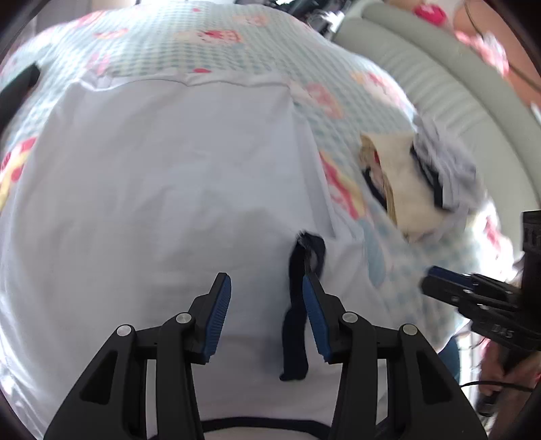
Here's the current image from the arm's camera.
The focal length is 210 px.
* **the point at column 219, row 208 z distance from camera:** 172 millimeters
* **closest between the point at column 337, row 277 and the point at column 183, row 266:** The point at column 183, row 266
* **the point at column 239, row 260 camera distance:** 156 millimeters
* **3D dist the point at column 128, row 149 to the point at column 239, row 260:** 155 millimeters
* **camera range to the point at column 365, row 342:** 61 millimeters
